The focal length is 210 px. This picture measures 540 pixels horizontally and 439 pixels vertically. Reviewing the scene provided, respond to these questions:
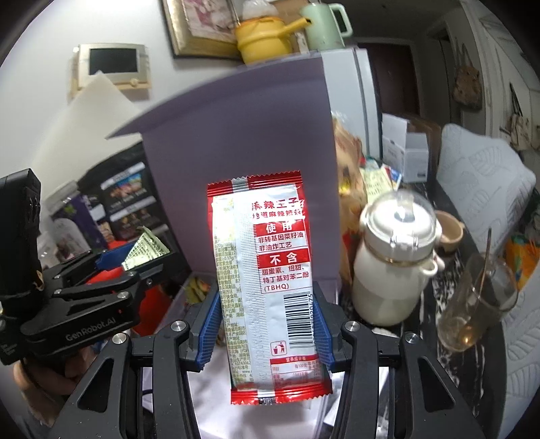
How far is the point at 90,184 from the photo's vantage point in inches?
9.44

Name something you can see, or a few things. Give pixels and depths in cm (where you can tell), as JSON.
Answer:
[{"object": "dark doorway", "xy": [398, 80], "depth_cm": 215.7}, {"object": "white refrigerator", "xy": [366, 101], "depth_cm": 61.7}, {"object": "pale wall", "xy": [40, 111]}, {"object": "pale green kettle", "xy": [323, 28]}, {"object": "yellow pot", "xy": [261, 39]}]

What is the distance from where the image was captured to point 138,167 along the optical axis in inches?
10.06

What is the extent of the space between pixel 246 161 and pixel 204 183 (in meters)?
0.059

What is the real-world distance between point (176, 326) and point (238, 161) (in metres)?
0.163

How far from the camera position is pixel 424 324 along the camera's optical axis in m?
0.203

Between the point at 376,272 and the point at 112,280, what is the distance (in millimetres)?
225

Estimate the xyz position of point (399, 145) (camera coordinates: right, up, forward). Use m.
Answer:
(0.400, 0.254, 0.492)

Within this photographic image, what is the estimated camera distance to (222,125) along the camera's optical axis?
179 millimetres

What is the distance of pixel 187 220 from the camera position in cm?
25.9

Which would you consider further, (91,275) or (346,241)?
(346,241)

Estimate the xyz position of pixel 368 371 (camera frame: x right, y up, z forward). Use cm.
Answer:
(3.3, -4.6, 5.0)

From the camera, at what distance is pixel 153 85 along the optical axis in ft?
1.390

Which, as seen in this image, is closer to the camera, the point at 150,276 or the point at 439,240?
the point at 150,276

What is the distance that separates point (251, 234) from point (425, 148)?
62.0 centimetres

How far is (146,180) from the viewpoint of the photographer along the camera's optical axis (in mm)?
262

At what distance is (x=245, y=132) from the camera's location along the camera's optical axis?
0.582 feet

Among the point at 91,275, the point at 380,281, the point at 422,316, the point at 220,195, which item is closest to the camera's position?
the point at 220,195
